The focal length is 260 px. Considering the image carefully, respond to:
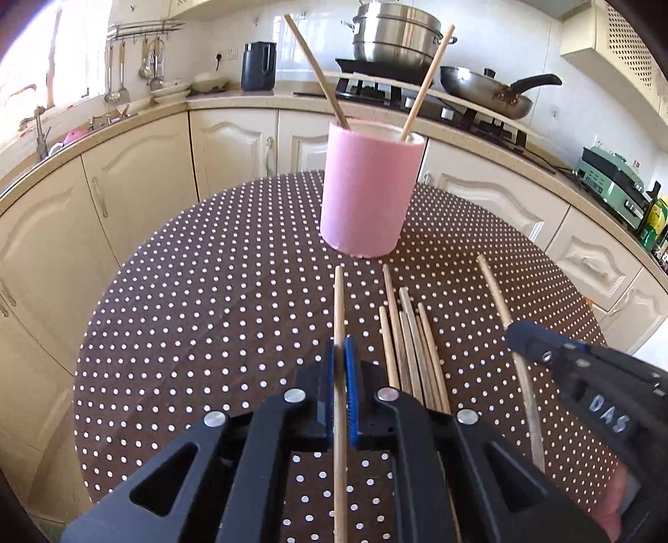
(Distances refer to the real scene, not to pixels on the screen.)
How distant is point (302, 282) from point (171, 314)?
0.108 meters

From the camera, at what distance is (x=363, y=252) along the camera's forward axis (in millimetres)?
233

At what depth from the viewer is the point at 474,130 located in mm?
589

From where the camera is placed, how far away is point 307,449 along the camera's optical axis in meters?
0.067

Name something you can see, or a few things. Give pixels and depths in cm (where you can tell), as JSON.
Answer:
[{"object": "pink cylindrical holder", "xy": [368, 192], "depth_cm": 19.5}, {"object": "steel pot", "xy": [397, 37]}, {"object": "pan", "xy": [493, 92], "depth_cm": 45.6}]

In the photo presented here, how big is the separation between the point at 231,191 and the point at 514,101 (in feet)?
2.430

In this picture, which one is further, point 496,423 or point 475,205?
point 475,205

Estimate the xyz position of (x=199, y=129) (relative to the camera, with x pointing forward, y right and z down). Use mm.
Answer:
(709, -488, -535)

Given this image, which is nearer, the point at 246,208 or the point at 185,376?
the point at 185,376

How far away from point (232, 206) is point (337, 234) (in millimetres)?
140

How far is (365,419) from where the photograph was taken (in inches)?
2.83

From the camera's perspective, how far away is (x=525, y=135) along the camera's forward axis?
582mm

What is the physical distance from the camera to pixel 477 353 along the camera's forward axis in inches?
6.76

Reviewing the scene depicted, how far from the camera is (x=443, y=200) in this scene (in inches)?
14.30

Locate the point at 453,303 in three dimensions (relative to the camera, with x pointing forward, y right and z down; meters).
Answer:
(0.207, 0.102, 0.021)

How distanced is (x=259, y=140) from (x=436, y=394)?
0.783m

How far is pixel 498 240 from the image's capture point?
303 millimetres

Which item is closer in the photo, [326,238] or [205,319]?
[205,319]
